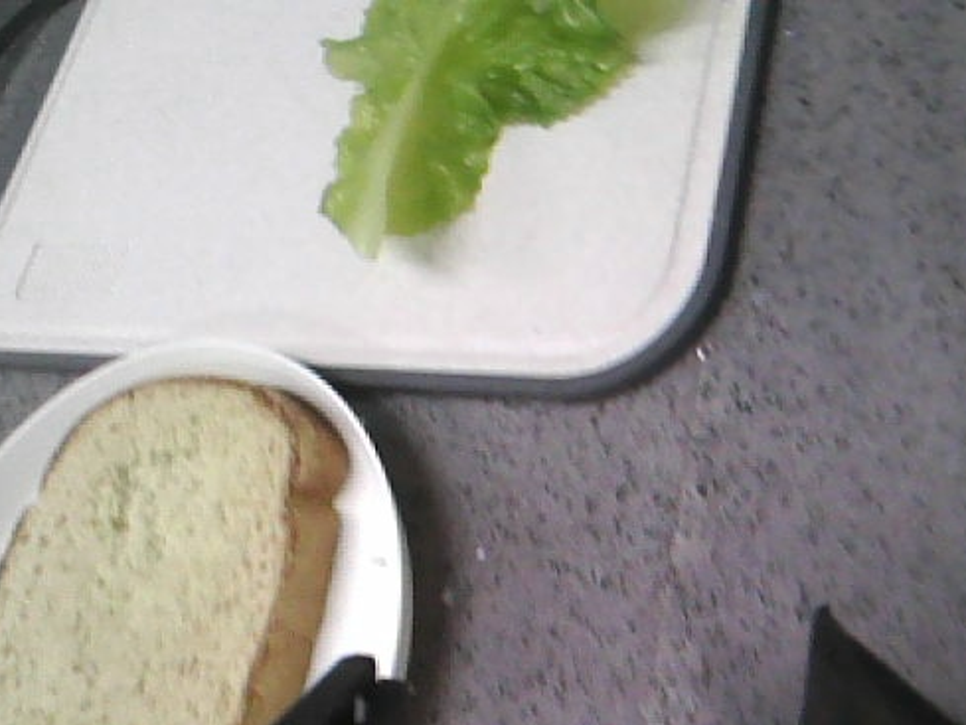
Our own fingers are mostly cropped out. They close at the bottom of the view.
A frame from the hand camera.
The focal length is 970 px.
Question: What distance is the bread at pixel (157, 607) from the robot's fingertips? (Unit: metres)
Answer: 0.196 m from the fingertips.

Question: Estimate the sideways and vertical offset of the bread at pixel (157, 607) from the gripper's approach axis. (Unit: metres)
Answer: The gripper should go 0.121 m left and 0.065 m down.

